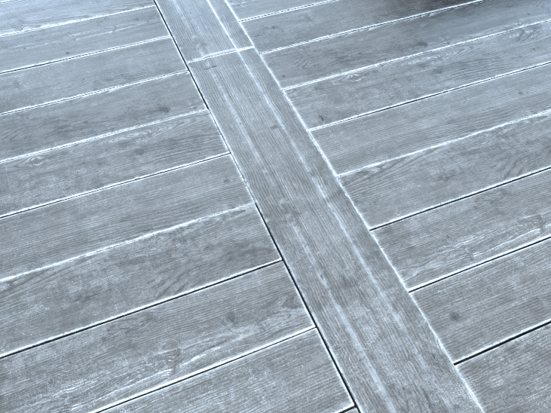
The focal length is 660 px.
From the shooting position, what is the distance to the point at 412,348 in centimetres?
130

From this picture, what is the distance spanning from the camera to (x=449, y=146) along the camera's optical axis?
1657 mm

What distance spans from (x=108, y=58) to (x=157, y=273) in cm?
75

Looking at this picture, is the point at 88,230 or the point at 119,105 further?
the point at 119,105

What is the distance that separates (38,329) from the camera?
1338 millimetres

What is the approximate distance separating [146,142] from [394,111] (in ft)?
2.13

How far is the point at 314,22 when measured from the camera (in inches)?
78.4

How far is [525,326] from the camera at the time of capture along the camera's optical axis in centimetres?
133

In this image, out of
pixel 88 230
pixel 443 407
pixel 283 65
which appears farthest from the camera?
pixel 283 65

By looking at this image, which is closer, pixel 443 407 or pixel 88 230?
pixel 443 407

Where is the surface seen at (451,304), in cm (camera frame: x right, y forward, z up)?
(36, 137, -20)

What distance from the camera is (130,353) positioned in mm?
1303

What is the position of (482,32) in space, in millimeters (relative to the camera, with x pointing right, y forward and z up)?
(632, 1967, 530)

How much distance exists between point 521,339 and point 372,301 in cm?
30

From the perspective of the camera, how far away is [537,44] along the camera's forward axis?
1930mm

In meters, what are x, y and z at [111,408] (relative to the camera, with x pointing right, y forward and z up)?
(-0.29, 1.24, -0.36)

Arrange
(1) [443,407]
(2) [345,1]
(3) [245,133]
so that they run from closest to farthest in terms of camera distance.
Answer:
(1) [443,407], (3) [245,133], (2) [345,1]

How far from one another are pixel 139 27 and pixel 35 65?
1.05 feet

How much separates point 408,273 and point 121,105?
87 cm

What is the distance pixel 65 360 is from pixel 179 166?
0.52 metres

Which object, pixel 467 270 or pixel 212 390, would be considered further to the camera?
pixel 467 270

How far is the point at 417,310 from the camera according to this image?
1.36 meters

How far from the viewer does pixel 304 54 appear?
1890mm
